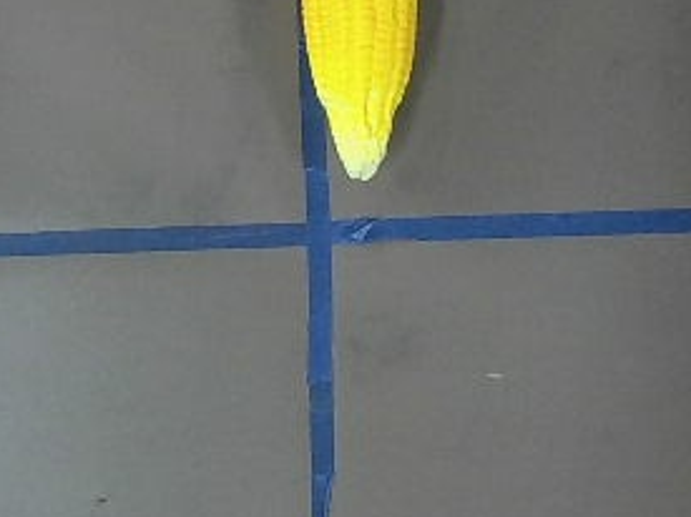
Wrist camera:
Q1. Find the depth of point [649, 430].
A1. ~501 millimeters

Q2. Straight-line distance, point [556, 382] to point [322, 186]?
A2. ~126 millimeters

Q3. From this vantage point, how far off is point [207, 237]?
A3. ~477 millimeters

Q4. What is the distance between the camera and point [634, 478]?
A4. ~503 millimeters

Q5. How far is point [639, 247] from where the picture was taken?
A5. ~491 millimeters

